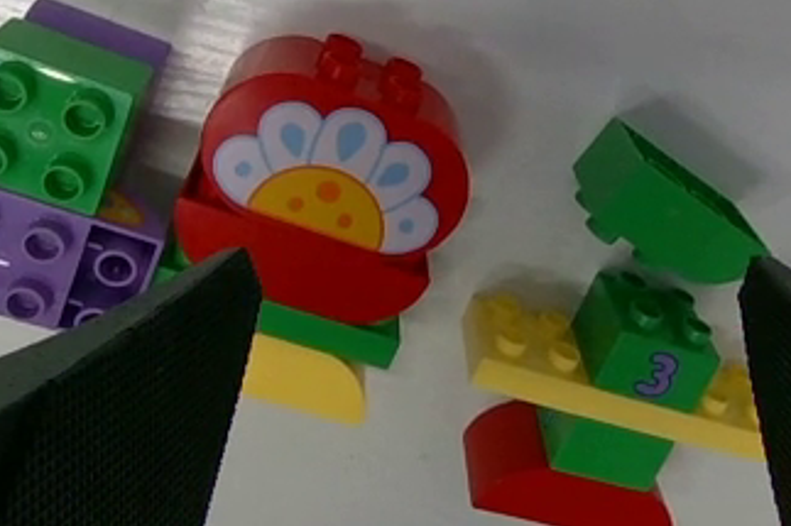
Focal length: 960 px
Q1. If the photo were cut along a vertical line running between the green brick at (647,351) and the green lego at (55,101), which piece would hold the green lego at (55,101), the right or left one?
A1. Left.

Q2. Treating the picture as a map oriented with north at the top, which is further south: the green brick at (647,351) or the green lego at (55,101)?
A2. The green brick.

Q3. With the camera turned upside down around its lens axis, which side of the green lego at (55,101) would the green brick at (647,351) be on, left or right?
A3. Left.

Q4. Scanning this photo from top to bottom, which of the green brick at (647,351) or the green lego at (55,101) do you reach last?
A4. The green brick.

